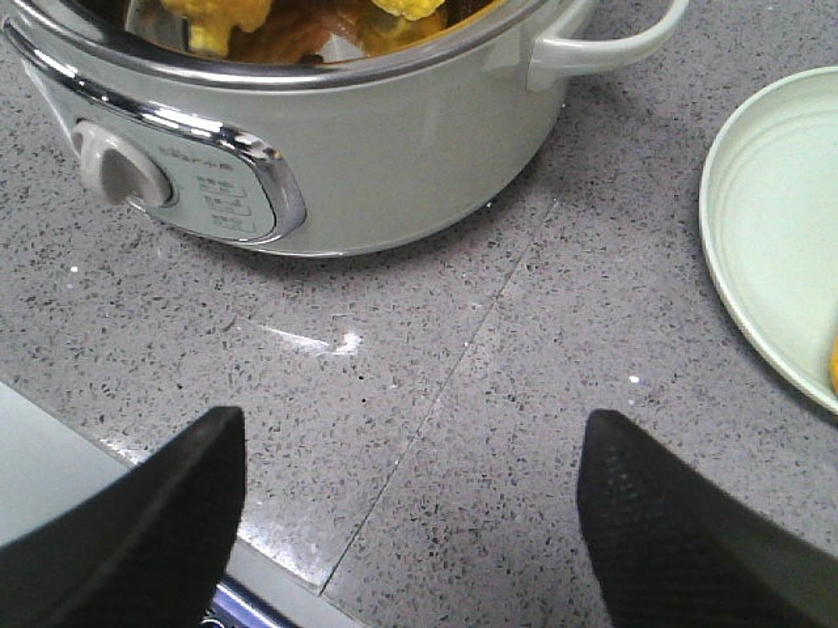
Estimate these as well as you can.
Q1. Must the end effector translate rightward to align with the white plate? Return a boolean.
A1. true

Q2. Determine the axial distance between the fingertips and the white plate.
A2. 9.3 inches

